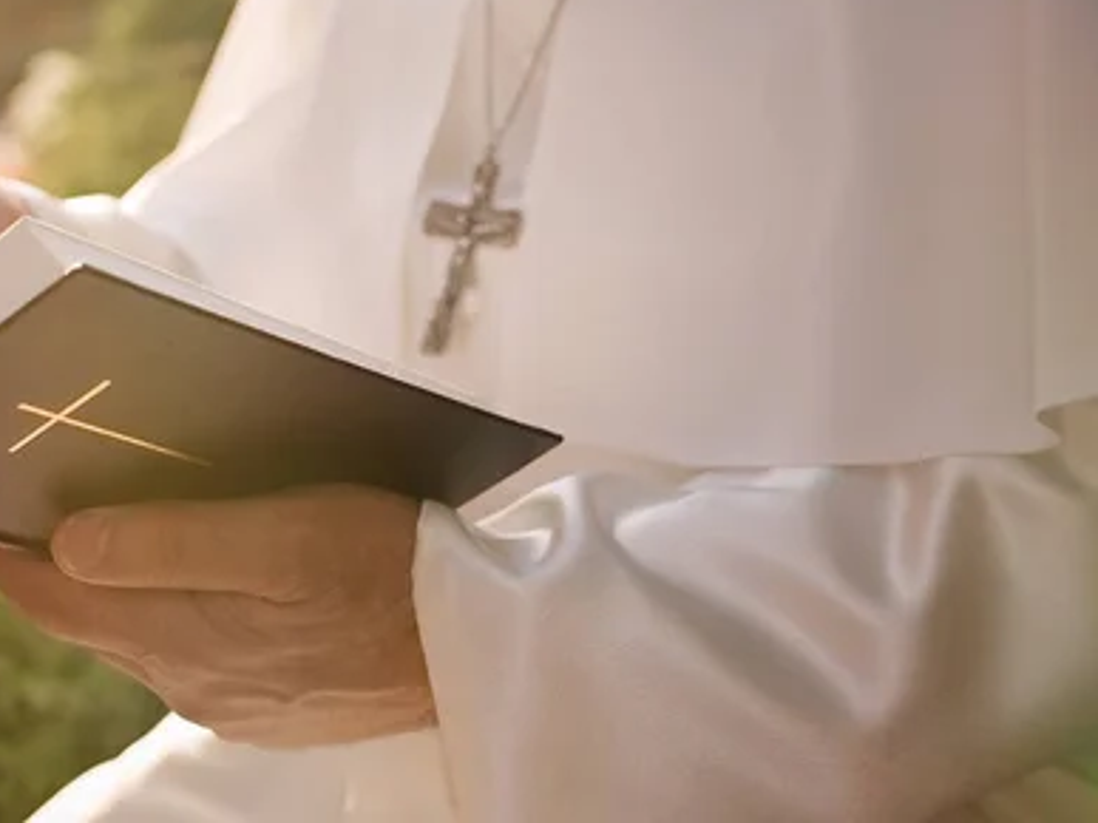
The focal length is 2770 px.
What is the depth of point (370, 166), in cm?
95.4
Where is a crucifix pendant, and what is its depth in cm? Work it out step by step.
Location: (466, 245)
Edges: (429, 353), (492, 148)
Apparent size = sqrt((492 - 429)^2 + (353 - 148)^2) = 214 px
Physical size ≈ 6.9 cm
Distance = focal length * physical size / apparent size = 2770 * 6.9 / 214 = 89.3 cm
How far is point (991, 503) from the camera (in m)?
0.776
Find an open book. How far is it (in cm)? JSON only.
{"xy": [72, 393], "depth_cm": 69.5}
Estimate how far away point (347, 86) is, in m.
0.984
